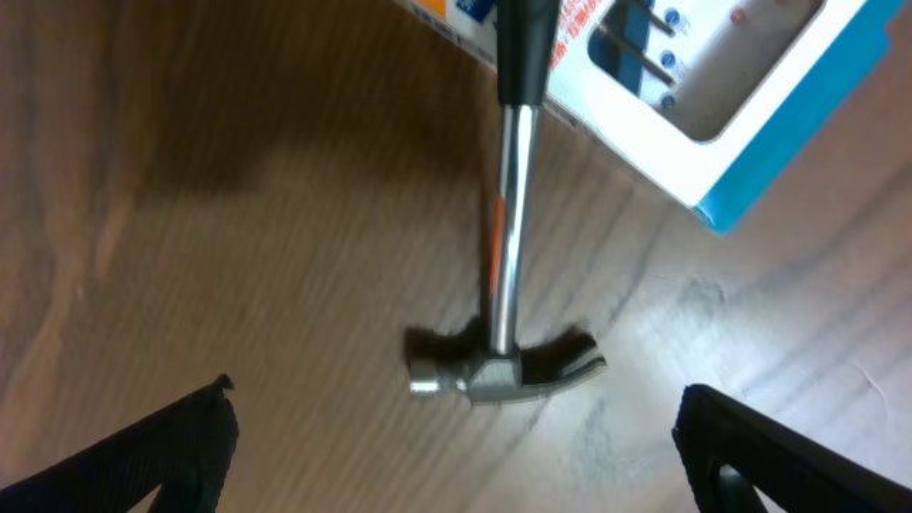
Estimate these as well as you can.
Should a rope on the box @ (701, 83) be pulled rightwards to centre it in the frame? No.
A person stands in front of the camera, facing it. Which of their hands, right or left, is nearer to the box @ (701, 83)? Left.
